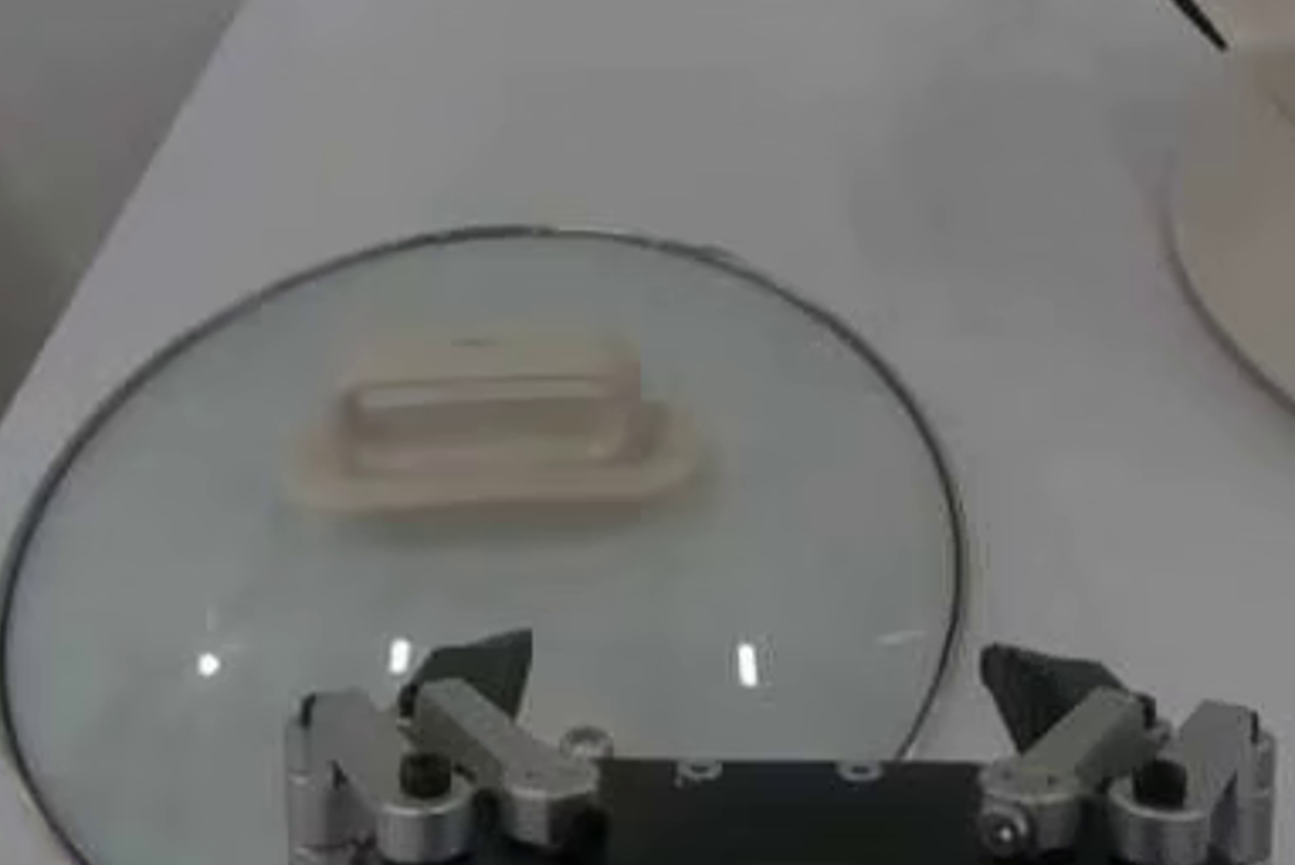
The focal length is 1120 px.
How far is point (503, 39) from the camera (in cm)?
58.1
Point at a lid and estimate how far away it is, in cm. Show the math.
Pixel: (737, 605)
Edge pixels: (6, 752), (903, 391)
Size in pixels = sqrt((903 - 6)**2 + (752 - 391)**2) = 967 px
Physical size ~ 28.8 cm
Depth = focal length * physical size / size in pixels = 1120 * 28.8 / 967 = 33.4 cm
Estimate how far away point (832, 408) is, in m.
0.387
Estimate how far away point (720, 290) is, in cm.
43.0
